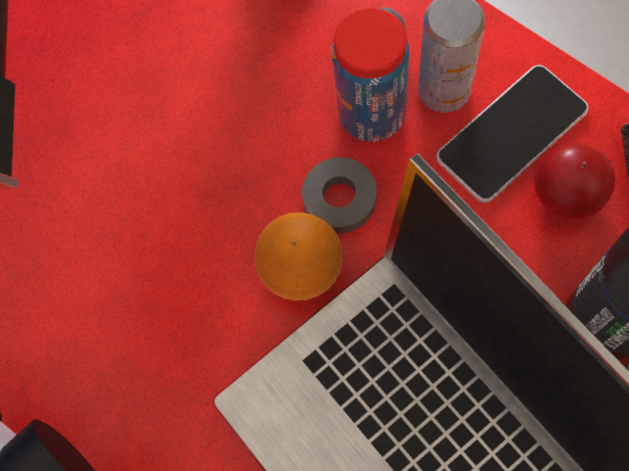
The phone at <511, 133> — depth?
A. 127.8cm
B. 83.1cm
B. 83.1cm
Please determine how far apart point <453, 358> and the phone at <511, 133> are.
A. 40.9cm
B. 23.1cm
B. 23.1cm
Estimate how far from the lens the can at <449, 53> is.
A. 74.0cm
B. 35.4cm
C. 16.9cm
A. 74.0cm
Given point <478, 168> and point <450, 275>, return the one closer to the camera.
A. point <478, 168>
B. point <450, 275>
B. point <450, 275>
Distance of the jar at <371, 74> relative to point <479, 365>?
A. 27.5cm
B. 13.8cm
A. 27.5cm
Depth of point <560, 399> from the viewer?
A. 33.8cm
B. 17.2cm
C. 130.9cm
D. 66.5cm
D. 66.5cm
